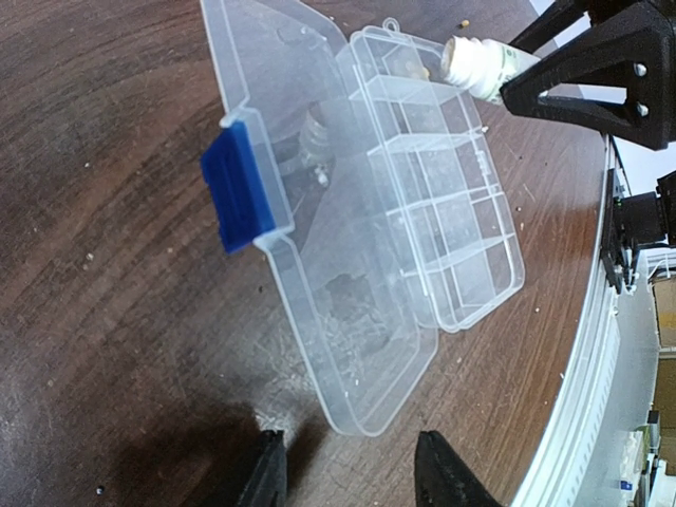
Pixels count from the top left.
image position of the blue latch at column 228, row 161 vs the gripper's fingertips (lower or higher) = higher
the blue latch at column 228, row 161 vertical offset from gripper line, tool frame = up by 7.8 cm
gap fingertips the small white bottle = 15.4 cm
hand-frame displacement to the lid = left by 0.4 cm, up by 7.1 cm, forward by 6.3 cm
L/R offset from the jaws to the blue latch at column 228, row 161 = left by 2.5 cm
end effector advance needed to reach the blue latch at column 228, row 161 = 0.7 cm
